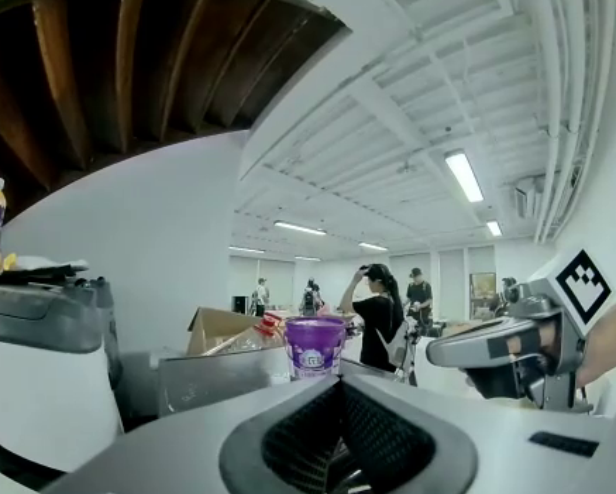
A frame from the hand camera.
By my estimate, the bucket seen at x=315, y=343 is 0.47 m from the camera.
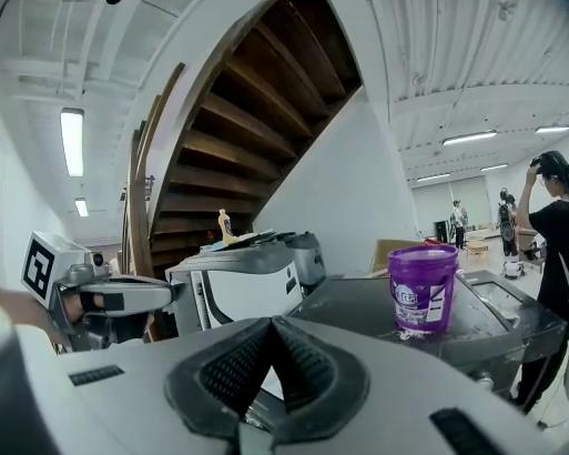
By my estimate, the machine seen at x=351, y=305 is 0.50 m from the camera.
